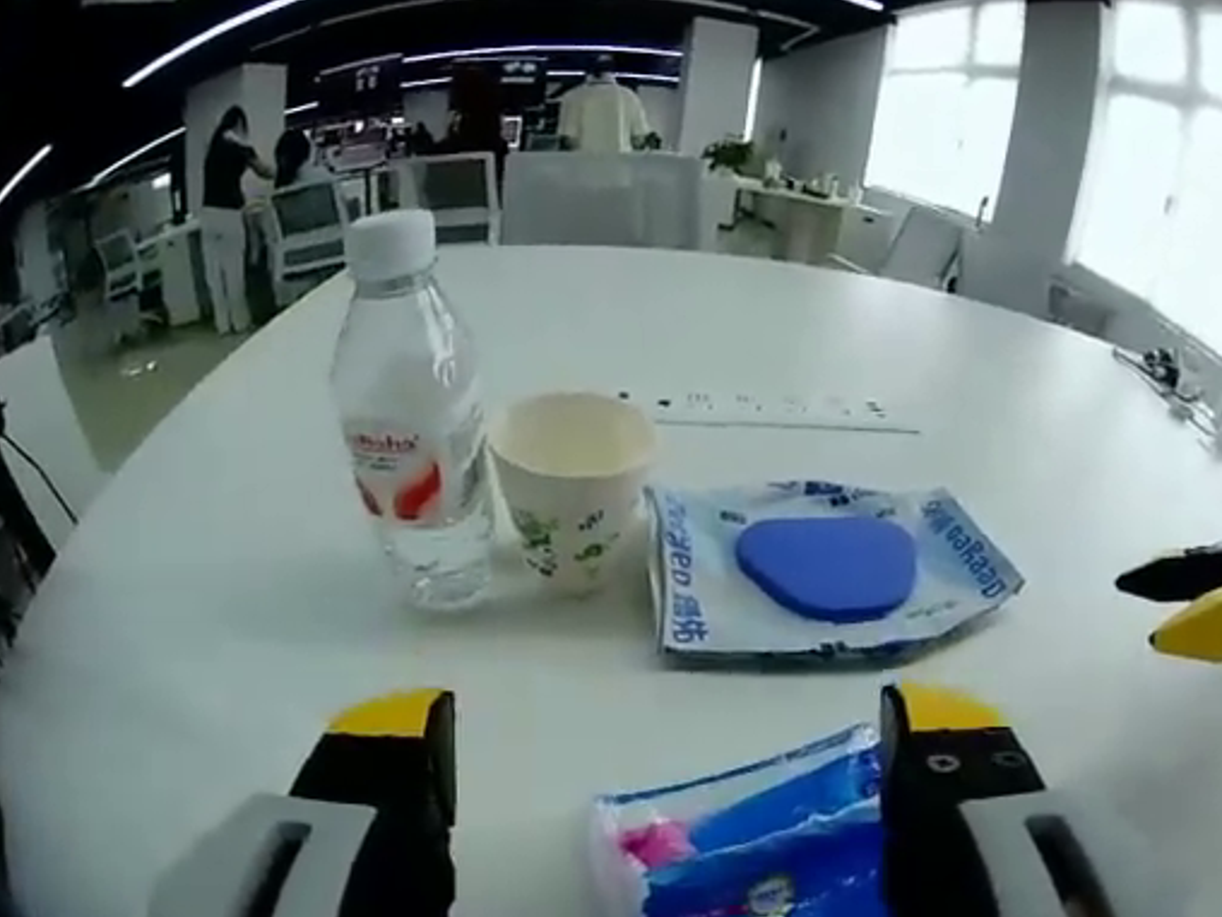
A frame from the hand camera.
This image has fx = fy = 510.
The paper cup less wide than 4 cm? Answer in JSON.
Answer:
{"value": false}
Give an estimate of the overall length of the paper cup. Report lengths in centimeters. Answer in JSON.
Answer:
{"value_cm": 8.8}
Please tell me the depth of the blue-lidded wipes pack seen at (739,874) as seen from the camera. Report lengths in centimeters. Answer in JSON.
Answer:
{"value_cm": 10.9}
